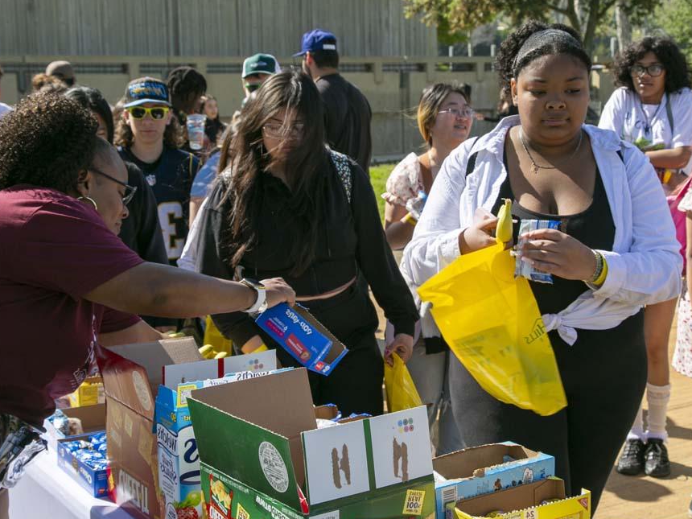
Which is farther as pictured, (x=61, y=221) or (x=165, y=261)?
(x=165, y=261)

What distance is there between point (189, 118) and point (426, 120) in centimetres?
203

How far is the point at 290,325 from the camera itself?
9.18ft

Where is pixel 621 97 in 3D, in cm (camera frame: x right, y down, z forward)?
(174, -102, 553)

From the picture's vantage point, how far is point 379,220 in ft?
11.5

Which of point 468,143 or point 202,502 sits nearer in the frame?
point 202,502

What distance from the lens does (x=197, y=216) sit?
11.4ft

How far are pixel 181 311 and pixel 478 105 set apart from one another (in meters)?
26.5

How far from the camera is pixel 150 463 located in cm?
229

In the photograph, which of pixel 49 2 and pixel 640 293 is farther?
pixel 49 2

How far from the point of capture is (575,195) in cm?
267

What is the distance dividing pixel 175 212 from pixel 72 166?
2.62m

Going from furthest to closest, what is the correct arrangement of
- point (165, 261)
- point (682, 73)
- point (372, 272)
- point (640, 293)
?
point (682, 73), point (165, 261), point (372, 272), point (640, 293)

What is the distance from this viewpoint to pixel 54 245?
2099 mm

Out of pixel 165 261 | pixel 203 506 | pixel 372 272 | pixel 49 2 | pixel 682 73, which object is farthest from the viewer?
pixel 49 2

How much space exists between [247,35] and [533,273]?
24.8 m

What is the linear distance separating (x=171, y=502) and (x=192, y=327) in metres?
2.50

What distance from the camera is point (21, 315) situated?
7.27ft

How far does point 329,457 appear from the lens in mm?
1705

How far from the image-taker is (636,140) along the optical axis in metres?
5.49

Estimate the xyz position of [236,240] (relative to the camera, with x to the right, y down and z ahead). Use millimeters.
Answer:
(-404, -72, 3291)

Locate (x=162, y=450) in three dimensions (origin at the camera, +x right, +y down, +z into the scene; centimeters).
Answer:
(-45, 46, 218)

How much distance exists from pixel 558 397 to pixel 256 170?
1393 millimetres
